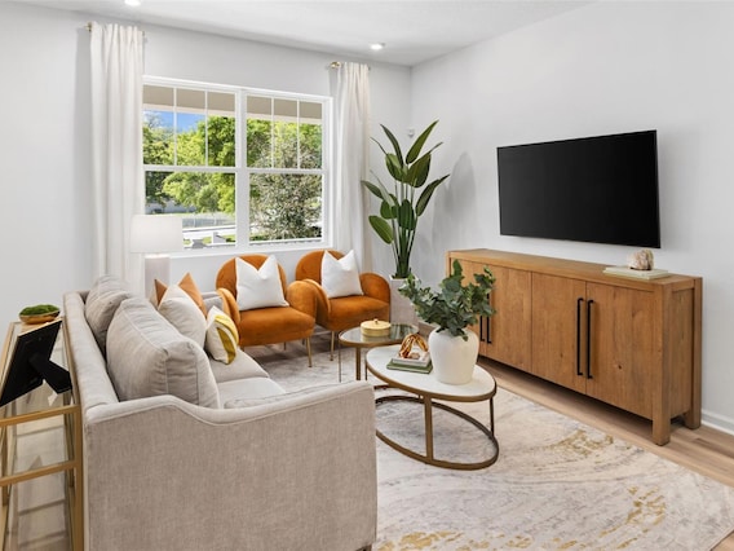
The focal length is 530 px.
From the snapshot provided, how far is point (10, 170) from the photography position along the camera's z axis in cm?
369

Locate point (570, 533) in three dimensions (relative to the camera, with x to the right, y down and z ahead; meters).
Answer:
(0.80, 1.01, 2.07)

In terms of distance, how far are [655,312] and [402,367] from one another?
140 centimetres

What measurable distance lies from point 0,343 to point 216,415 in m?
3.12

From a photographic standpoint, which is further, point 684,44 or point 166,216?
point 166,216

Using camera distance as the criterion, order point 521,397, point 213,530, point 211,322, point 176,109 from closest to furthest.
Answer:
point 213,530 < point 211,322 < point 521,397 < point 176,109

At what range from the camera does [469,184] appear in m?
4.84

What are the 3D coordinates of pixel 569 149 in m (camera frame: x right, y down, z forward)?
(1.43, -0.89, 3.71)

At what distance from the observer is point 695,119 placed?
307 cm

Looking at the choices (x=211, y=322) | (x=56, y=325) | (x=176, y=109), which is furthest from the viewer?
(x=176, y=109)

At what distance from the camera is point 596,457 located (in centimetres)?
268

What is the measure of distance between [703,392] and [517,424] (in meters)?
1.11

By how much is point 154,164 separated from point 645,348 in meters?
3.82

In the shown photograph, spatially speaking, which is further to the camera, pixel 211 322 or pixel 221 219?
pixel 221 219

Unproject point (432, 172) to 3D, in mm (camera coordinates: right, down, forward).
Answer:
(653, -1028, 5272)

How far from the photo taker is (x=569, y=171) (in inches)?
147

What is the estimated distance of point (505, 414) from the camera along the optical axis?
10.6ft

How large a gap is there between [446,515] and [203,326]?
4.94ft

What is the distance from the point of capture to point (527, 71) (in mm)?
4192

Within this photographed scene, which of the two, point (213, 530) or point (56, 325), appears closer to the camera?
point (213, 530)

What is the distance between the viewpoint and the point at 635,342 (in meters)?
2.96

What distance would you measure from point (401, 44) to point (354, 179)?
1.27m

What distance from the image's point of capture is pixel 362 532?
177 cm
